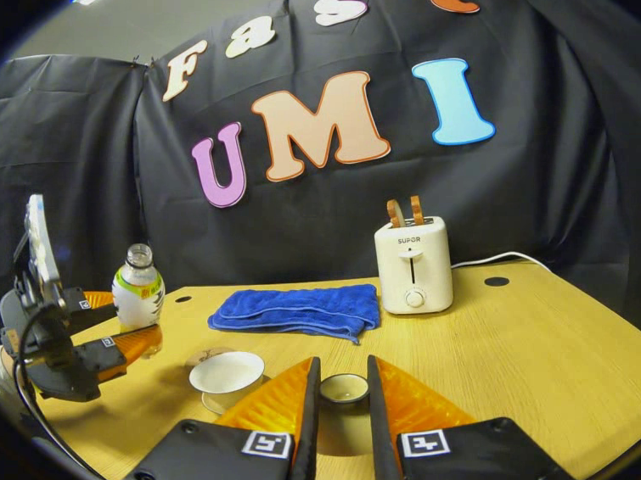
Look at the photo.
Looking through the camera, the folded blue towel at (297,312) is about 49 centimeters away.
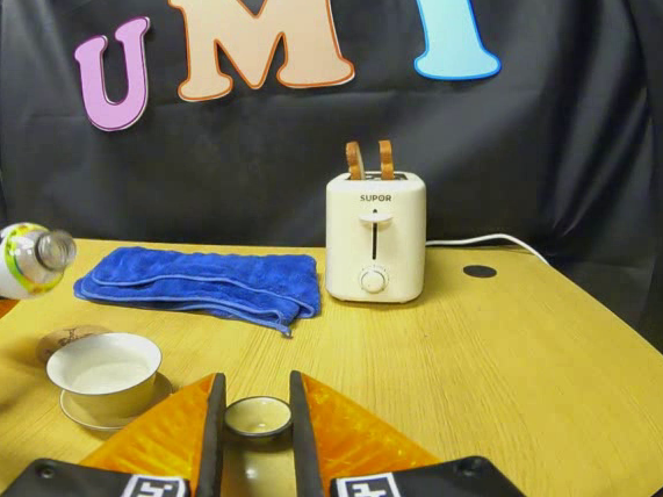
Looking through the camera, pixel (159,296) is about 45 centimeters away.
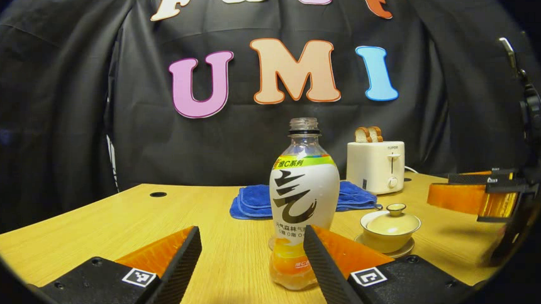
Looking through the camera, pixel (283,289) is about 18 centimeters away.
